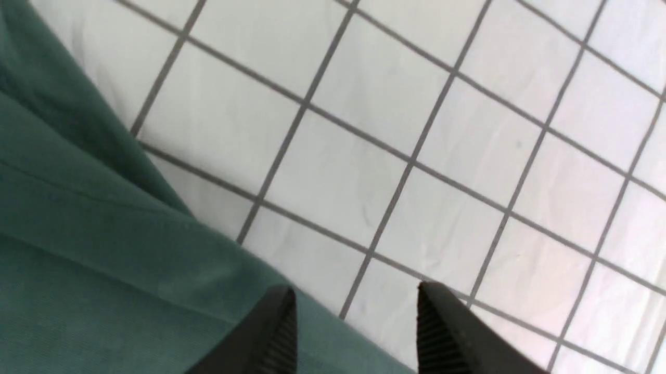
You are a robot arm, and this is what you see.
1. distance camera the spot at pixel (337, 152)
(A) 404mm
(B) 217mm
(B) 217mm
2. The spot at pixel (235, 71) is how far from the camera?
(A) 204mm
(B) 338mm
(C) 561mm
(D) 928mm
(A) 204mm
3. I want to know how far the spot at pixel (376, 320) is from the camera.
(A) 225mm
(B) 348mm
(A) 225mm
